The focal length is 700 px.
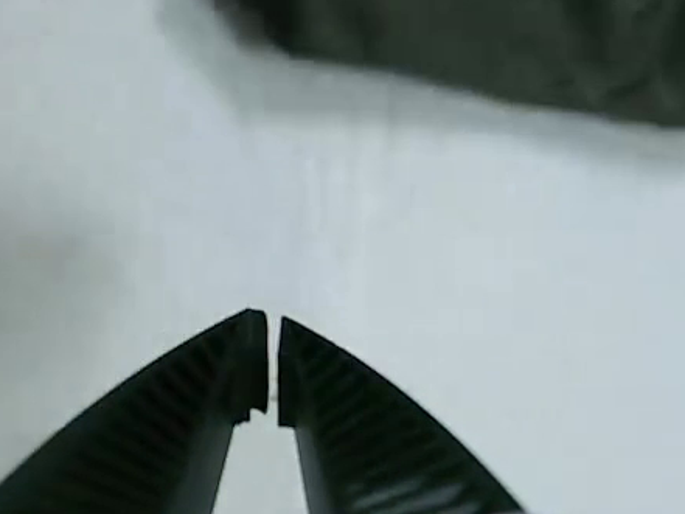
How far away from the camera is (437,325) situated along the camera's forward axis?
0.195 m

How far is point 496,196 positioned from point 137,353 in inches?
4.25

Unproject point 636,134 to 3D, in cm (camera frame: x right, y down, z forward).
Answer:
(9.0, -3.8, 22.0)

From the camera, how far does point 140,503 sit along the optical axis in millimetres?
85

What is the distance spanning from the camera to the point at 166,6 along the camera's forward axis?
0.176m

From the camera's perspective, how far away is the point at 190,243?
0.575ft

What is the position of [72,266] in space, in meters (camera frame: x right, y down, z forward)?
(-0.065, 0.002, 0.166)

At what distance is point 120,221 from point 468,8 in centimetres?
10.4

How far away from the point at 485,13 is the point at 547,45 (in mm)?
22

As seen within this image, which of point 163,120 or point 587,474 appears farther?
point 587,474

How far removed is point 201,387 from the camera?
0.109 meters

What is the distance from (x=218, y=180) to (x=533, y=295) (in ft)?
0.315

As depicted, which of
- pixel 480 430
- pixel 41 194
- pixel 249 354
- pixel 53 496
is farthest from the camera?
pixel 480 430

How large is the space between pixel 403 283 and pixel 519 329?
38 millimetres

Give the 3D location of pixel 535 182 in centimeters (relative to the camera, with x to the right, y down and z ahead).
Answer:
(5.6, -2.2, 20.8)

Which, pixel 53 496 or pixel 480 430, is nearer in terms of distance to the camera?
pixel 53 496

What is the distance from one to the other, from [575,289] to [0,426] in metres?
0.158

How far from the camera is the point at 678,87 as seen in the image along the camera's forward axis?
207 millimetres

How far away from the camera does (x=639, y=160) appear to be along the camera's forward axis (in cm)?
22.0

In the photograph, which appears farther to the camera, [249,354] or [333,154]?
[333,154]

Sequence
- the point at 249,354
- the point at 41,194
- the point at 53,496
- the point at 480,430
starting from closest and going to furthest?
1. the point at 53,496
2. the point at 249,354
3. the point at 41,194
4. the point at 480,430

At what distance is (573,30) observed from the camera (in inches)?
7.65

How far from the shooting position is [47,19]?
6.56 inches
